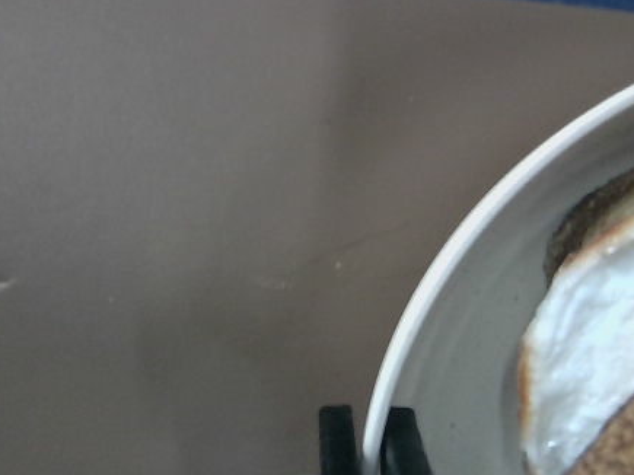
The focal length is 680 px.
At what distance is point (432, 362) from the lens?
17.7 centimetres

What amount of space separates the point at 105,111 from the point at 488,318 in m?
0.11

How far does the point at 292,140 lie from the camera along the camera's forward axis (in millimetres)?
148

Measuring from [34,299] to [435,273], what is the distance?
0.09m

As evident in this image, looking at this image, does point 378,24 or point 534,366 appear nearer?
point 378,24

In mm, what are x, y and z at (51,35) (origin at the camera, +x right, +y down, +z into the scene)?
(-53, -40, 132)

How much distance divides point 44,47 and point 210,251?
5.4cm

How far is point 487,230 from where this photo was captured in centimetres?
16.6

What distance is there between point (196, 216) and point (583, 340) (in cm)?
10.0

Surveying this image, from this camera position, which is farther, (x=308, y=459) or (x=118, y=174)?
(x=308, y=459)

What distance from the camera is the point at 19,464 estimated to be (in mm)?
158

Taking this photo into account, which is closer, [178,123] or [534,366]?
[178,123]

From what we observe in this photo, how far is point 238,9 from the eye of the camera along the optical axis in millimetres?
137

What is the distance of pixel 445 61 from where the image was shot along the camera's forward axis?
149 mm

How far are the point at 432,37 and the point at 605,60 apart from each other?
4.3cm

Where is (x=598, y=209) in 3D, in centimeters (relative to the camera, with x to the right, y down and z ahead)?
(7.1, -0.7, 17.2)

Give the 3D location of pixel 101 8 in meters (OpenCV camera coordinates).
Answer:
(-0.043, -0.046, 0.132)

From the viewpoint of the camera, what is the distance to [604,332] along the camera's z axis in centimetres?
16.9

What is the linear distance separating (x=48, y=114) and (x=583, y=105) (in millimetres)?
120

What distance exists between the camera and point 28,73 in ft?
0.44

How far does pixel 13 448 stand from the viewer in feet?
0.51
